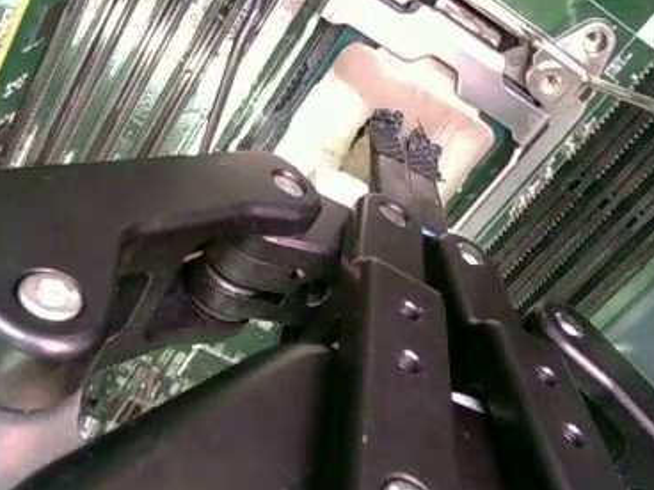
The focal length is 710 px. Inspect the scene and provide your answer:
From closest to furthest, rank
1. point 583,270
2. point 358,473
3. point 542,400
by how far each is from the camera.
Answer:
1. point 358,473
2. point 542,400
3. point 583,270

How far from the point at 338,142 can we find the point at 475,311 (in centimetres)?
7.1

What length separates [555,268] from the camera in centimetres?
19.3

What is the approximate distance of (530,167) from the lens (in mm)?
175

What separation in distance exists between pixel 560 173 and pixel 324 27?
0.07m

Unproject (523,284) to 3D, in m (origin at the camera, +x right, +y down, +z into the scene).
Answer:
(0.055, 0.011, 0.196)

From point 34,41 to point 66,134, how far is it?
0.03 metres

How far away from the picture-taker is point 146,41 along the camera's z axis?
0.16 m

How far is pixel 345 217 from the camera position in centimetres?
12.5

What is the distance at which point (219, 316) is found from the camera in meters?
0.11

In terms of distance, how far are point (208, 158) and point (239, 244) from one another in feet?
0.05

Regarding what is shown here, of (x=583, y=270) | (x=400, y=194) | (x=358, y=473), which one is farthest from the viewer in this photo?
(x=583, y=270)

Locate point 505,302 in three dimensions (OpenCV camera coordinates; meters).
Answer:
(0.029, 0.009, 0.115)

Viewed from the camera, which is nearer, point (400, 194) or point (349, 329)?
point (349, 329)

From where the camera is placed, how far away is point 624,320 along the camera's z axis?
20.2 cm

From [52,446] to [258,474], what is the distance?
0.02 metres

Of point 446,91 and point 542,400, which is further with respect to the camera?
point 446,91

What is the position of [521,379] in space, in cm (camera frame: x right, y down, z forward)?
(2.5, 1.7, 9.1)

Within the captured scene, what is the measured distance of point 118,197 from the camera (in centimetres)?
8.9

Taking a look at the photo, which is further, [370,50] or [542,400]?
[370,50]

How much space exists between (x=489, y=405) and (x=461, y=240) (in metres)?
0.04

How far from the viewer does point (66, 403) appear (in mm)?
74

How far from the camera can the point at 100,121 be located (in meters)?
0.17
